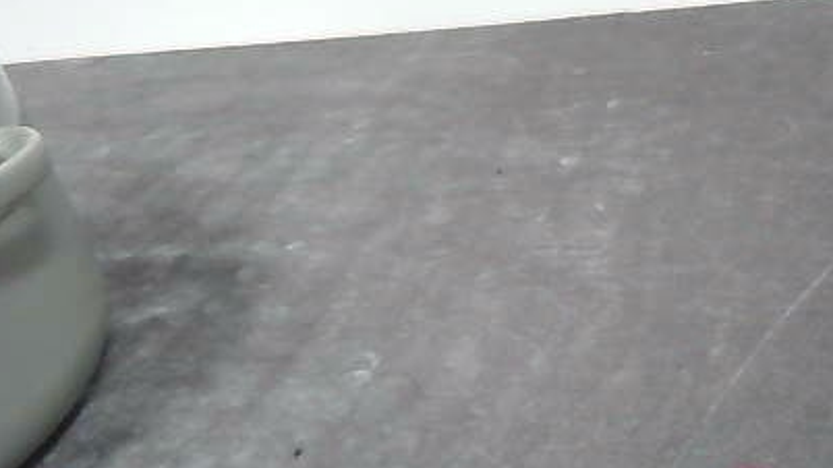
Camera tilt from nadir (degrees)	63
